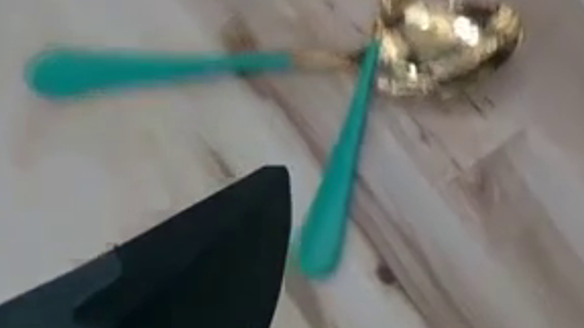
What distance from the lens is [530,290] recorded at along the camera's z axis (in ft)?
0.768

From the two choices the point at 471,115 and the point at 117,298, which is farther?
the point at 471,115

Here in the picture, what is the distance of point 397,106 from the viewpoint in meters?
0.264

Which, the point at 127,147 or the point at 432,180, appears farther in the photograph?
the point at 127,147

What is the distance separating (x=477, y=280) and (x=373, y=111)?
3.03 inches

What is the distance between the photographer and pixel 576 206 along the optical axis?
23.8 cm

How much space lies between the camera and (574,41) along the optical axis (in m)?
0.254

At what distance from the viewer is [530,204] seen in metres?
0.242

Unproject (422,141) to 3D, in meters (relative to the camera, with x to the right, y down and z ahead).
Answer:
(0.051, -0.009, 0.258)

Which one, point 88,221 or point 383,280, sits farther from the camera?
point 88,221

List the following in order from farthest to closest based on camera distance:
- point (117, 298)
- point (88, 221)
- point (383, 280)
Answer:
point (88, 221)
point (383, 280)
point (117, 298)

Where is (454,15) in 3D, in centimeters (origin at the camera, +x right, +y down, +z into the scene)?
(6.3, -5.7, 24.8)

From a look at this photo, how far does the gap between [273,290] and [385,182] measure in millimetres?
159

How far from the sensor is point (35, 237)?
0.923 feet

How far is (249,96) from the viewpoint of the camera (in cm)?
27.9

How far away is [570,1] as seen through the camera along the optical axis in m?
0.259

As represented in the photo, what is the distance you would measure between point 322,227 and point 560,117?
0.102 m

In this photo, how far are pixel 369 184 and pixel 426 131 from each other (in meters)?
0.031

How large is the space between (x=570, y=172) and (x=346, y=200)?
0.087 m

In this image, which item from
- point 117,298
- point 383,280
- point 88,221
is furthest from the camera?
point 88,221

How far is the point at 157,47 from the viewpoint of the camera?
0.294 metres

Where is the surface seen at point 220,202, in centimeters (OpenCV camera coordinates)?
(-0.9, 0.5, 9.3)

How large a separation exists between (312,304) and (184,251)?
178 mm
